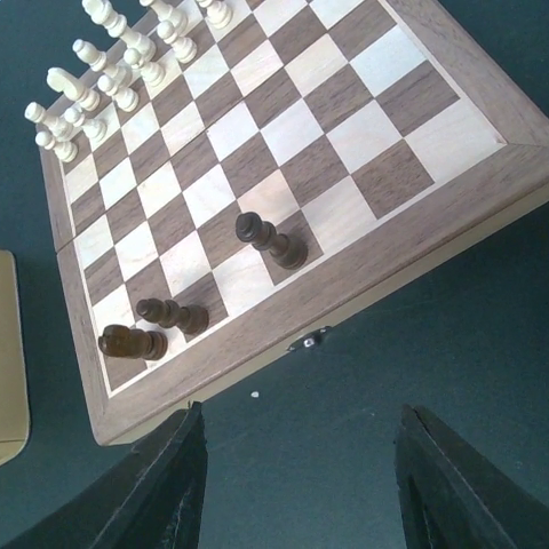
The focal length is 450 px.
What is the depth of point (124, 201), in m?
0.30
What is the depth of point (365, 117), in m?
0.23
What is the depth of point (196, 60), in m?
0.30
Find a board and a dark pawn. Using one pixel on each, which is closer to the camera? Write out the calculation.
Board: at (312, 117), depth ≈ 24.3 cm
Dark pawn: at (287, 251), depth ≈ 21.4 cm
Depths: 21.4 < 24.3
Closer to the camera: dark pawn
